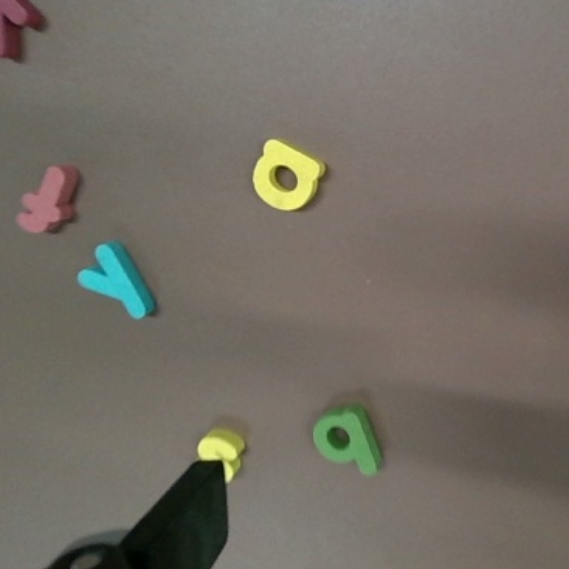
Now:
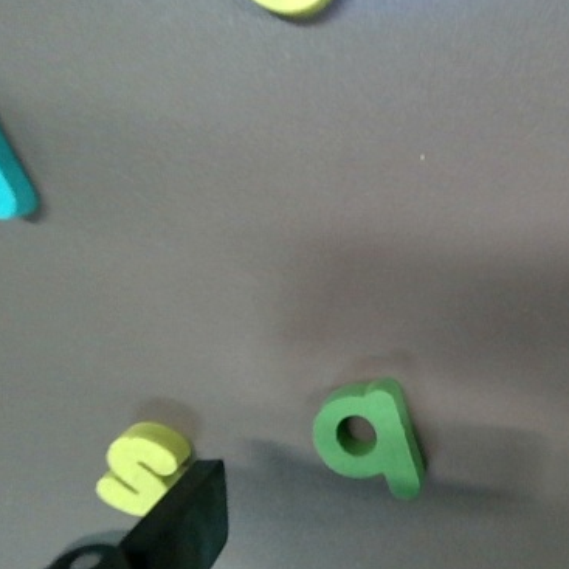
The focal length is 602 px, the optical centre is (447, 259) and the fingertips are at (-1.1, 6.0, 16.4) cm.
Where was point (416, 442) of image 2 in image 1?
[375, 441]
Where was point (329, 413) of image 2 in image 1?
[321, 425]
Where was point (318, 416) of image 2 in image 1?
[315, 426]
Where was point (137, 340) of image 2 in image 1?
[212, 381]
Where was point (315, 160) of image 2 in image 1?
[306, 282]
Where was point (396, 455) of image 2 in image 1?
[361, 449]
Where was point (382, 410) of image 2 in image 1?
[352, 423]
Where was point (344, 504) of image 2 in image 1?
[334, 476]
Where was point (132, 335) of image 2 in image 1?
[209, 379]
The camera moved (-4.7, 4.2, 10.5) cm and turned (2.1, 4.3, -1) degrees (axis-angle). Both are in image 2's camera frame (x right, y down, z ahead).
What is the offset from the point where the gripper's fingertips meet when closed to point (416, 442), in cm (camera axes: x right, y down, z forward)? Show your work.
Match in image 1: (375, 441)
Lens distortion: small
With the camera's turn undone = (375, 441) rotated by (-2.1, -4.3, 1) degrees = (324, 466)
Shift in x = 324 - 416 = -92 px
Pixels from centre = 324 - 447 = -123 px
Depth = (focal length · move right - pixels from centre · move ahead) / shift = (602 · (-4.7) - (-123) · 10.5) / (-92) = (-2829.4 - (-1291.5)) / (-92) = -1537.9 / (-92) = 16.7 cm
Right of the camera = (x - centre x) · depth / focal length = (416 - 447) · 16.7 / 602 = -0.9 cm
Down from the camera = (y - centre y) · depth / focal length = (442 - 259) · 16.7 / 602 = 5.1 cm
Offset = (right, down, depth) - fingertips = (-0.9, 5.1, 16.7) - (-1.1, 6.0, 16.4) = (0.2, -0.9, 0.3) cm
Is that point where the fingertips would close? yes
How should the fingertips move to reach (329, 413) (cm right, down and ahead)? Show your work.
Match in image 1: (321, 425)
Lens distortion: small
With the camera's turn undone = (321, 425) rotated by (-2.1, -4.3, 1) degrees = (268, 450)
Shift in x = 268 - 329 = -61 px
Pixels from centre = 268 - 447 = -179 px
Depth = (focal length · move right - pixels from centre · move ahead) / shift = (602 · (-4.7) - (-179) · 10.5) / (-61) = (-2829.4 - (-1879.5)) / (-61) = -949.9 / (-61) = 15.6 cm
Right of the camera = (x - centre x) · depth / focal length = (329 - 447) · 15.6 / 602 = -3.1 cm
Down from the camera = (y - centre y) · depth / focal length = (413 - 259) · 15.6 / 602 = 4.0 cm
Offset = (right, down, depth) - fingertips = (-3.1, 4.0, 15.6) - (-1.1, 6.0, 16.4) = (-2.0, -2.0, -0.8) cm
Is that point where the fingertips would close? no
